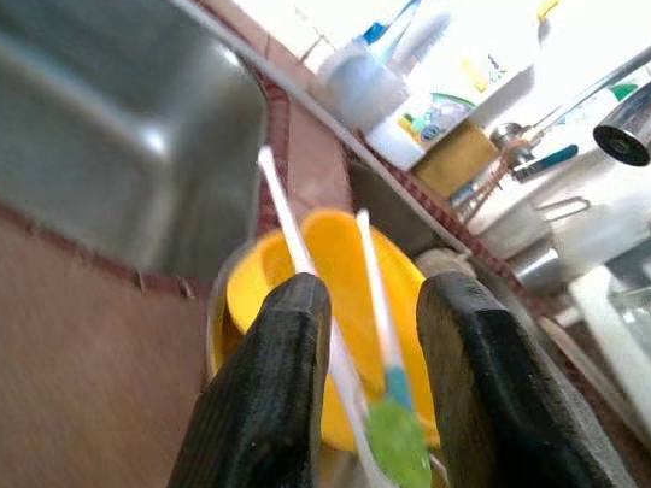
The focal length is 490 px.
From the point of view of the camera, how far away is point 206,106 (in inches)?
17.82

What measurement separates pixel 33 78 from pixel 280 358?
48.2cm

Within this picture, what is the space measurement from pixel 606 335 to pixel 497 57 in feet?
1.21

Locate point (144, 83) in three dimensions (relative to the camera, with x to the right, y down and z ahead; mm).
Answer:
(-170, -150, 458)

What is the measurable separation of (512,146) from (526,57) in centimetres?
12.4

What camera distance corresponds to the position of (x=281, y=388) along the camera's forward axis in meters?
0.06

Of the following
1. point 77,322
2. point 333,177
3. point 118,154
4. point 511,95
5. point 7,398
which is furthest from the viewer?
point 511,95

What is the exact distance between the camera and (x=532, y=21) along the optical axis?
47.2 cm

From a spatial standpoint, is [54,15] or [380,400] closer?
[380,400]

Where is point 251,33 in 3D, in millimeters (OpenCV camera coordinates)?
(-73, -207, 480)

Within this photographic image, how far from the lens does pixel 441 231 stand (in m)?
0.57

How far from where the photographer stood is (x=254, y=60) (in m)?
0.43

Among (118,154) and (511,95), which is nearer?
(118,154)

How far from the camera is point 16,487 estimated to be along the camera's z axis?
12.1cm

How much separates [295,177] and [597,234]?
47.7 cm

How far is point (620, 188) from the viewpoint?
0.67 meters

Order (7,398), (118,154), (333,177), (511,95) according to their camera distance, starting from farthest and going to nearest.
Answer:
1. (511,95)
2. (118,154)
3. (333,177)
4. (7,398)

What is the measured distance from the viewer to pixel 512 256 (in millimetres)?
673

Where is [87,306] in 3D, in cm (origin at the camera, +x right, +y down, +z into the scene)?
(-8.2, 2.2, 16.6)

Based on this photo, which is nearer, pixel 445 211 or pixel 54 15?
pixel 54 15

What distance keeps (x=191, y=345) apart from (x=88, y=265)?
0.157ft

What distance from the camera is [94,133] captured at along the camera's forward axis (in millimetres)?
460

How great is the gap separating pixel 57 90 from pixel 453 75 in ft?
1.24
